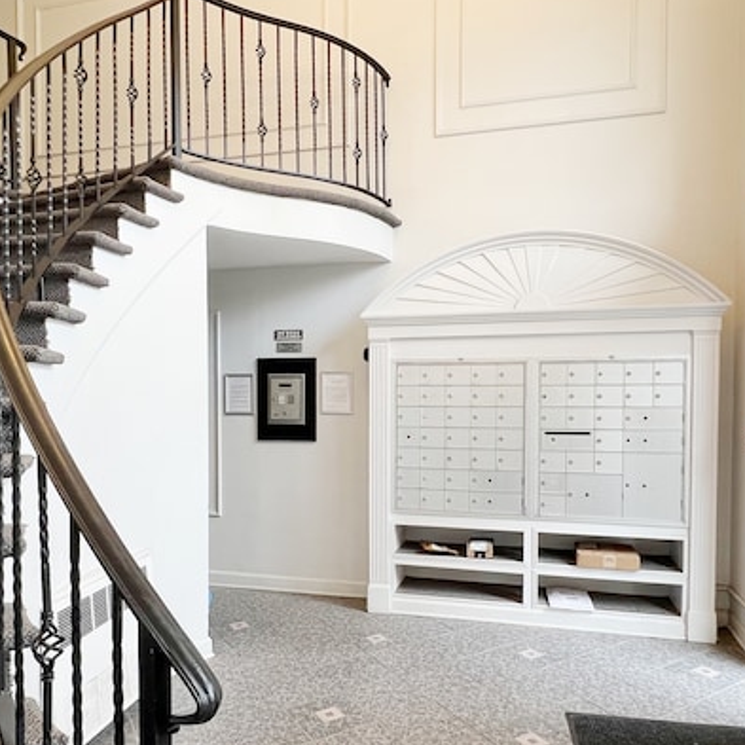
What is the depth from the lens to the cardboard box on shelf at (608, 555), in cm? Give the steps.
Edges: (574, 554), (641, 559)
True size across the line of sight ≈ 39.2 cm
Apparent size = √((641 − 574)² + (559 − 554)²) = 67 px
Focal length ≈ 590 px
Depth = focal length × true size / apparent size = 590 × 39.2 / 67 = 345.2 cm
